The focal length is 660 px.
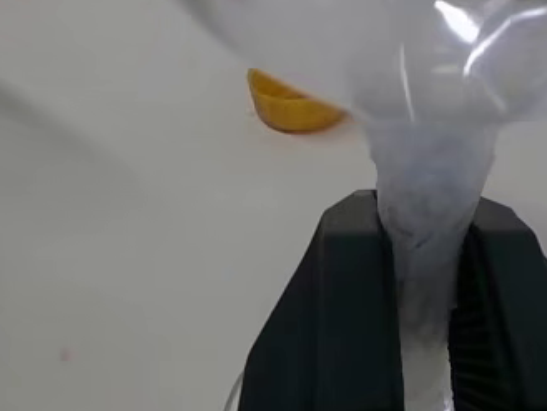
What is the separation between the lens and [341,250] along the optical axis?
73mm

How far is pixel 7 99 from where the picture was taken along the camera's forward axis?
0.740 ft

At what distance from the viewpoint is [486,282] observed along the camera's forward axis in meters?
0.07

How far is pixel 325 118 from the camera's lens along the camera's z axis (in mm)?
193

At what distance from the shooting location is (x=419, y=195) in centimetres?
7.2

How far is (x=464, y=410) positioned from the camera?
0.07 metres

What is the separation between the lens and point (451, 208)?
73 mm

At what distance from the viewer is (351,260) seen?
0.237ft

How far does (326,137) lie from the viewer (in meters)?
0.20
